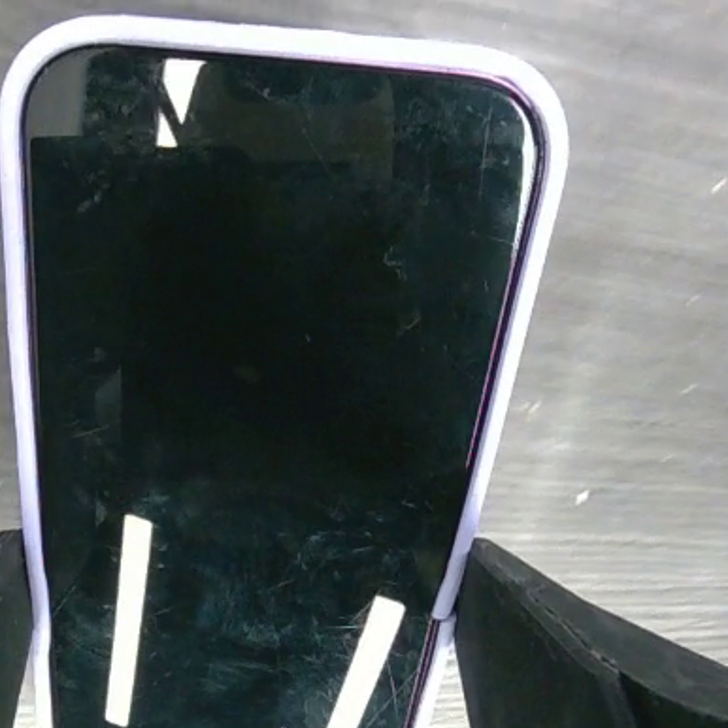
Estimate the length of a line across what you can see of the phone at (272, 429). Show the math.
True size: about 7.3 cm
Opposite edges: (15, 410), (494, 446)
Apparent size = sqrt((494 - 15)^2 + (446 - 410)^2) = 480 px
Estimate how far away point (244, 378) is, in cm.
11.9
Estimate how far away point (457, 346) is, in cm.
11.8
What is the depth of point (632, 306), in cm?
18.7
